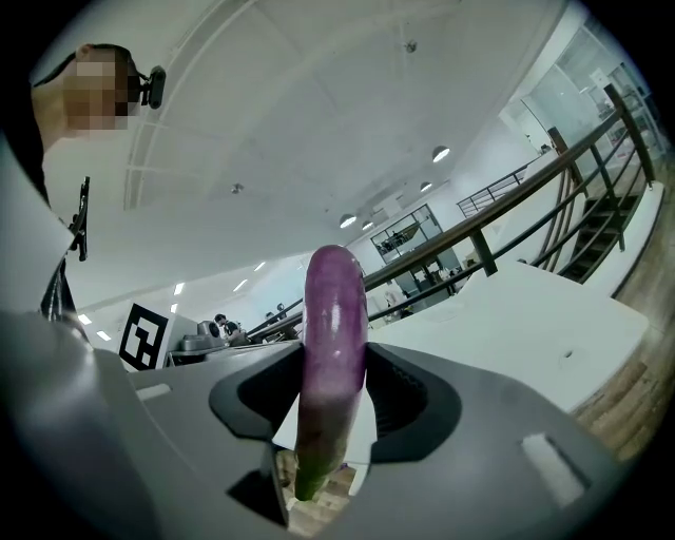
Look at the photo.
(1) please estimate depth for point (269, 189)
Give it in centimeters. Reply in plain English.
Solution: The depth of point (269, 189) is 299 cm.
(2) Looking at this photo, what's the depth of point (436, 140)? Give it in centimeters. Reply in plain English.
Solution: The camera is separated from point (436, 140) by 403 cm.
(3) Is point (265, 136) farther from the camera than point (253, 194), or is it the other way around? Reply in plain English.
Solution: Comparing point (265, 136) with point (253, 194), the object at greater depth is point (253, 194).
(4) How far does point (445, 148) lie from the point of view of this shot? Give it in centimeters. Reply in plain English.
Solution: The distance from the camera to point (445, 148) is 308 cm.
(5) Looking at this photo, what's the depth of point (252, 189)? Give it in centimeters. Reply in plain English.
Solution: The distance between the lens and point (252, 189) is 272 cm.
